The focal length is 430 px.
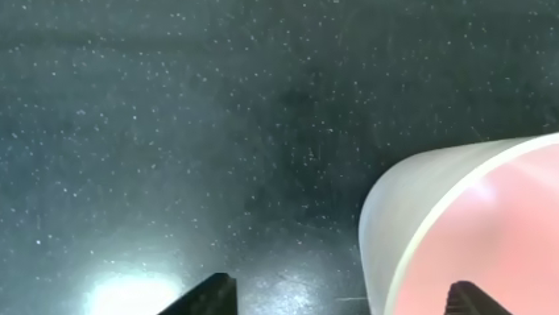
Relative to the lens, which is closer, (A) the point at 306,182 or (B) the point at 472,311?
(B) the point at 472,311

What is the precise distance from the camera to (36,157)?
0.158 m

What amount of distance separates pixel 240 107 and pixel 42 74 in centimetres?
6.8

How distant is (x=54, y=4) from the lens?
15.5cm

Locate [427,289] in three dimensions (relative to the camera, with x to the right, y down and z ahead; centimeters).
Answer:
(5.3, 4.7, 14.6)

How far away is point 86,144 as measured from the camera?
6.21 inches

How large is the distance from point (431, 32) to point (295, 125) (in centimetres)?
6.3

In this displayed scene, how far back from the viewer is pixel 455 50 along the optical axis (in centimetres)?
16.0

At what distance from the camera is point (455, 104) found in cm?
16.1

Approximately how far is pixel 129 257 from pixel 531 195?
140 mm

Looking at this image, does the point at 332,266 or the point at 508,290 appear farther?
the point at 332,266

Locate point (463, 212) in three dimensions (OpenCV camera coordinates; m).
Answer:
(0.066, 0.020, 0.147)

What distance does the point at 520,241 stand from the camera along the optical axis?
130 mm

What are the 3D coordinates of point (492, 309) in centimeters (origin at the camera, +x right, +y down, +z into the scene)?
(3.9, 2.7, 7.3)

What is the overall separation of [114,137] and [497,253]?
0.458 ft

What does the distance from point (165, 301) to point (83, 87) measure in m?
0.082

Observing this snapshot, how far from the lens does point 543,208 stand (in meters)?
0.122

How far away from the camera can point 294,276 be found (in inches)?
6.41

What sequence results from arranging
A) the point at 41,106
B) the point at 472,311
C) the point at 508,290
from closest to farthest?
the point at 472,311, the point at 508,290, the point at 41,106

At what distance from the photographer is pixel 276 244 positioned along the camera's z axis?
0.162 m

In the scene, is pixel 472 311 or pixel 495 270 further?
pixel 495 270

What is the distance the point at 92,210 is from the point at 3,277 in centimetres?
3.9

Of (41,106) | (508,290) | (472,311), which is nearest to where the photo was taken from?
(472,311)
